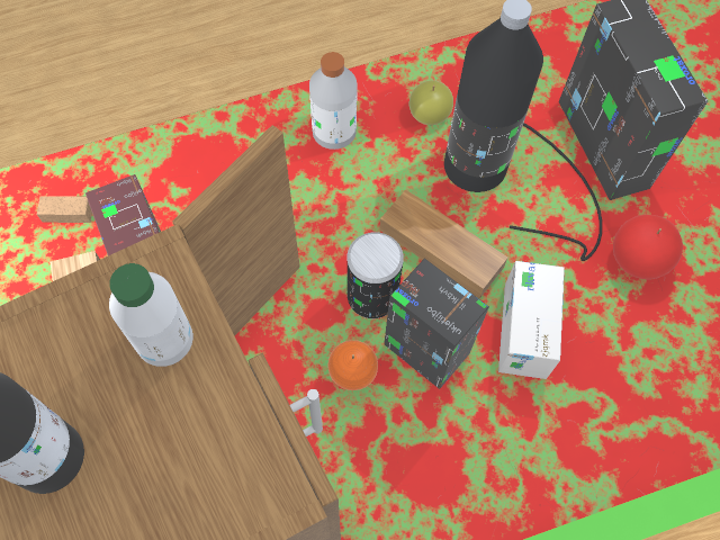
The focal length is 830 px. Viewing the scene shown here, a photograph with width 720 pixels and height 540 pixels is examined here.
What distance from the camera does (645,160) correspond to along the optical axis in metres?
1.056

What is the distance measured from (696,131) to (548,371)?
1.451 feet

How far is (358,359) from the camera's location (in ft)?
3.219

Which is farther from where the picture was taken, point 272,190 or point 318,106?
point 318,106

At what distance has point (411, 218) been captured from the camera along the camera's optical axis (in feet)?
3.562

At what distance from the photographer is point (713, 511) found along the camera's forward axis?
17.76 inches

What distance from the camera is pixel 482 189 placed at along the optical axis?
1.136 metres

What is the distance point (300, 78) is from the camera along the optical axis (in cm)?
216.6

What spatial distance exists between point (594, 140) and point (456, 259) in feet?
0.856

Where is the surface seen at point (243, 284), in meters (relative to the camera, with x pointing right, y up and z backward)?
(-0.136, -0.016, -0.962)

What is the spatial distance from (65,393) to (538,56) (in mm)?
612

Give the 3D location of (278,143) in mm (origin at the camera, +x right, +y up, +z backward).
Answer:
(-80, 124, -808)

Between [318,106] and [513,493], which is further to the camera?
[318,106]

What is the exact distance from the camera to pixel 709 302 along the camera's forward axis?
3.539 feet

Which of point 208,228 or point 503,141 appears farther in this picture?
point 503,141

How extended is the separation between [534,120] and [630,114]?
7.52 inches

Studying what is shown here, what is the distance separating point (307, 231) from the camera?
43.84 inches
